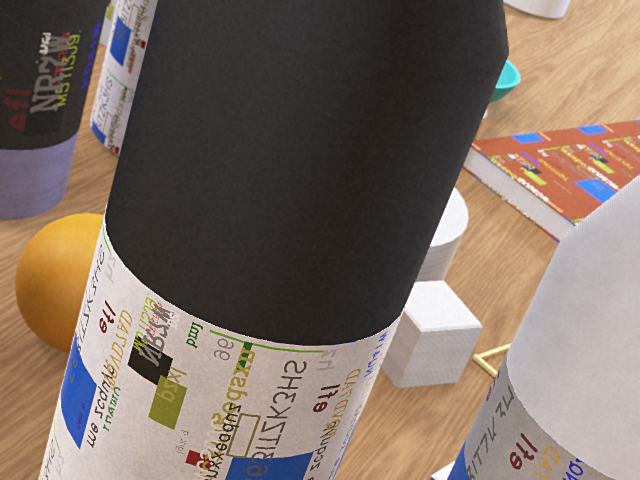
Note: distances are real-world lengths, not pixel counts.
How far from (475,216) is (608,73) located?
1.183 ft

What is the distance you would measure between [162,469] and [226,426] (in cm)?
2.4

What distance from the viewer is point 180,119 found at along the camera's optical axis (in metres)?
0.292

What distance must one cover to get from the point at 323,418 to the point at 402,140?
8.8 cm

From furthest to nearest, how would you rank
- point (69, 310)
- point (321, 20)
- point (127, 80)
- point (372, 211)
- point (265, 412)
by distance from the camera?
point (127, 80) > point (69, 310) > point (265, 412) > point (372, 211) > point (321, 20)

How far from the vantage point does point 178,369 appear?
0.317 m

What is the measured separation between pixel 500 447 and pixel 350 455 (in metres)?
0.198

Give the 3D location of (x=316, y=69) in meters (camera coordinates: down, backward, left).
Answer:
(-0.038, -0.272, 0.001)

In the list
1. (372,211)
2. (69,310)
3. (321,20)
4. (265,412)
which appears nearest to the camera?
(321,20)

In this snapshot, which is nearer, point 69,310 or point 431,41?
point 431,41

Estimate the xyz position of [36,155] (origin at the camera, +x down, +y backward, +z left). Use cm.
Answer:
(-4.0, -58.5, 13.5)

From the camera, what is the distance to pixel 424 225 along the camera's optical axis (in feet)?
1.023

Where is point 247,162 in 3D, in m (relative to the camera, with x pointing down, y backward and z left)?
(-0.018, -0.286, 0.017)

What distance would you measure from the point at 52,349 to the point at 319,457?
0.215 m

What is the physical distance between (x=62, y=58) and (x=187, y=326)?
285 millimetres

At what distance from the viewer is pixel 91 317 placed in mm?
337

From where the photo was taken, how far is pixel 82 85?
1.926ft

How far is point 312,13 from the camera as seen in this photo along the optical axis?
269mm

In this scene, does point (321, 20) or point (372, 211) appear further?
point (372, 211)

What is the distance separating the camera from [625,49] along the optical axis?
44.25 inches

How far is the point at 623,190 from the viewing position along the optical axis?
32.2 centimetres

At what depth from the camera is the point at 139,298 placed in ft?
1.036
